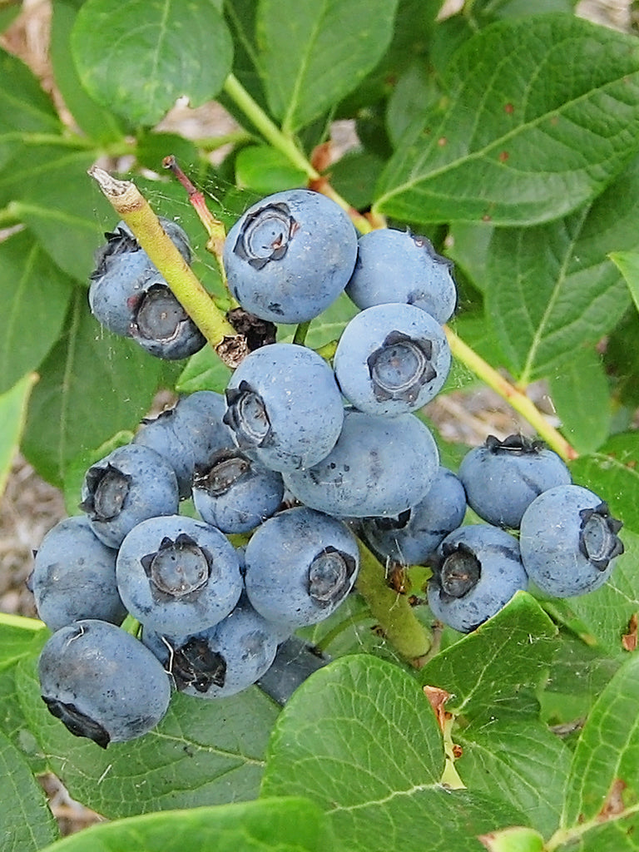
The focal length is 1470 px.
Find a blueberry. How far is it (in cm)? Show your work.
Pixel: (370, 467)
Opposite edges: (295, 496), (433, 443)
Span in the image = √((433 - 295)² + (496 - 443)²) = 148 px
Actual span ≈ 1.5 cm
Depth = focal length × actual span / span in the image = 1470 × 1.5 / 148 = 14.9 cm
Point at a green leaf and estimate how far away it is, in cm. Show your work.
Pixel: (162, 755)
Opposite edges: (42, 750), (261, 755)
Span in the image = √((261 - 42)² + (755 - 750)²) = 219 px
Actual span ≈ 2.9 cm
Depth = focal length × actual span / span in the image = 1470 × 2.9 / 219 = 19.5 cm
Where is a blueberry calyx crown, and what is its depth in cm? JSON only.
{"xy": [600, 536], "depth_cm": 16.5}
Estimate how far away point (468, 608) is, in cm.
16.7
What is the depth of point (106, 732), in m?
0.158
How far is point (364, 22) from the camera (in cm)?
25.5
